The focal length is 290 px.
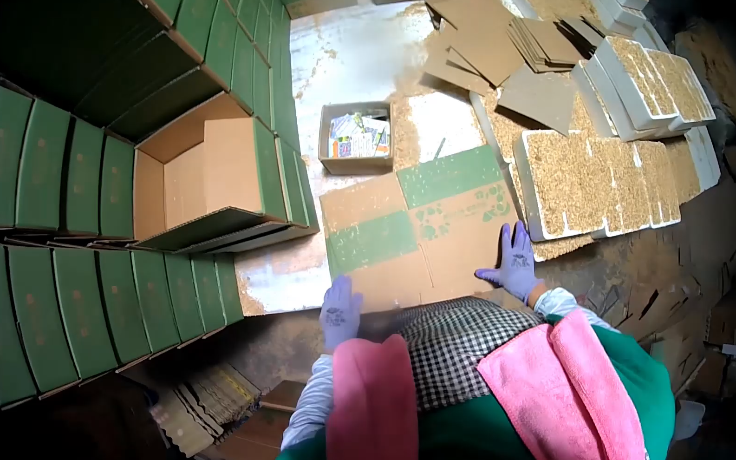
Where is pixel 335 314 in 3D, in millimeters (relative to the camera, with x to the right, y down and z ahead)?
(-68, 172, 563)

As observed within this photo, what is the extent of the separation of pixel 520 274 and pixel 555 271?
3.663 ft

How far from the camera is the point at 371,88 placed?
0.755 m

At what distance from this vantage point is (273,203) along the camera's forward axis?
0.477 meters

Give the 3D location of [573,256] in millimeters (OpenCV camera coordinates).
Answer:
(1195, 171, 1346)

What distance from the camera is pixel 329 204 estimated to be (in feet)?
2.155

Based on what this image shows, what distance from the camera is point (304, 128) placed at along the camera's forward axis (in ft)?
2.483

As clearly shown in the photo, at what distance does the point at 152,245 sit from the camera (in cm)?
47.7

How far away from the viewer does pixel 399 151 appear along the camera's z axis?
70.6 cm

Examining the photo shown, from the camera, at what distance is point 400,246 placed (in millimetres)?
629

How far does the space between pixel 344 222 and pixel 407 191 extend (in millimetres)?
158

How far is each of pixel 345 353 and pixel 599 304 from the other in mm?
1774

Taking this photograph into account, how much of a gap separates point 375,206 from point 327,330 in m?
0.290

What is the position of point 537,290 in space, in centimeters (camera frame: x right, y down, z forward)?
(32.1, 12.0, 46.5)

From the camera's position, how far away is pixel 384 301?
24.77 inches

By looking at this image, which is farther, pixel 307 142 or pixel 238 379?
pixel 238 379

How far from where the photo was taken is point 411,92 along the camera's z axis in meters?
0.718

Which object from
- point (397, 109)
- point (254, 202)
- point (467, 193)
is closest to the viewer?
point (254, 202)

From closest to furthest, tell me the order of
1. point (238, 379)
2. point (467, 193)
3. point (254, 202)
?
point (254, 202) < point (467, 193) < point (238, 379)

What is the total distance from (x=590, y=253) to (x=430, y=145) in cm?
139.8

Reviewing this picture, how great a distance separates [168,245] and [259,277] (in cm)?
29.8

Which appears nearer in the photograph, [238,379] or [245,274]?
[245,274]

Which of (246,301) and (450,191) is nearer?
(450,191)
